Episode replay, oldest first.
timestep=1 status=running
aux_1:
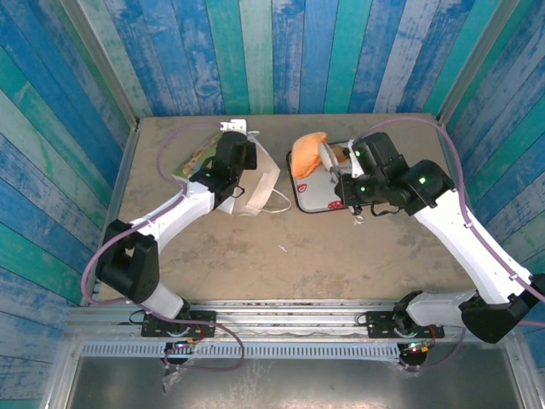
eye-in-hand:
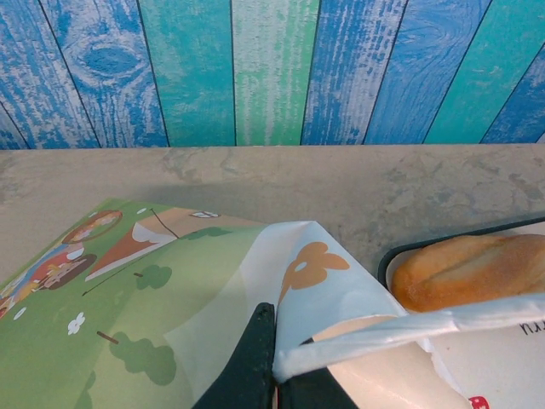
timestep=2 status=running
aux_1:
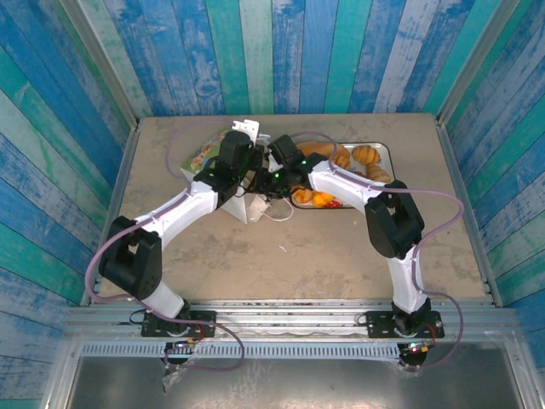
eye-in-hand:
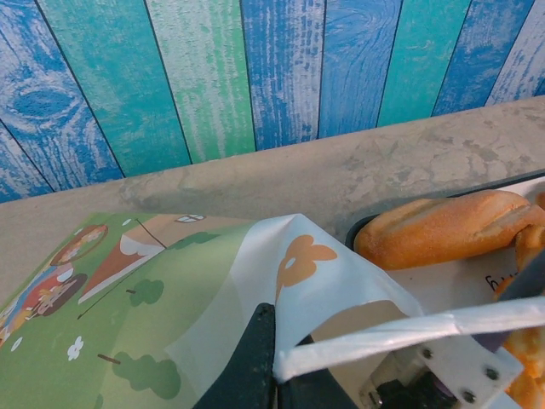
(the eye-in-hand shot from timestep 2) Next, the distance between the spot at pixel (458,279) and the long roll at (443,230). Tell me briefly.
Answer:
The distance is about 6.1 cm.
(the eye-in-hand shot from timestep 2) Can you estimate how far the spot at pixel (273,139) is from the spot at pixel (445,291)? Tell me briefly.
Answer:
About 29.3 cm.
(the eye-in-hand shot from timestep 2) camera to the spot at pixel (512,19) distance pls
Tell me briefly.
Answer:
Roughly 43.6 cm from the viewpoint.
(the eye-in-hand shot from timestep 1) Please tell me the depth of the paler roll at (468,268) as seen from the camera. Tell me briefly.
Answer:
Somewhere near 29.8 cm.
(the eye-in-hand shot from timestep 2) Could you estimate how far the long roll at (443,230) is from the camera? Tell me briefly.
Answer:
30.6 cm from the camera.
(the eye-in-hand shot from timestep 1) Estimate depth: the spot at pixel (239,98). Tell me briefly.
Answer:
I'd estimate 42.9 cm.
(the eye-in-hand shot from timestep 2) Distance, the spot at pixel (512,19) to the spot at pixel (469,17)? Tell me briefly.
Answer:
I get 6.9 cm.
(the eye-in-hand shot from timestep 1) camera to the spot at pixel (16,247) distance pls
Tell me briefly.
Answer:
It's roughly 34.5 cm from the lens.
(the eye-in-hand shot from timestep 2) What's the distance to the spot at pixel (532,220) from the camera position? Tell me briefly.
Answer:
It's roughly 31.5 cm from the lens.
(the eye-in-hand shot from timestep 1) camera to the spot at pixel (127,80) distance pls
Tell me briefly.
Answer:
I'd say 39.7 cm.
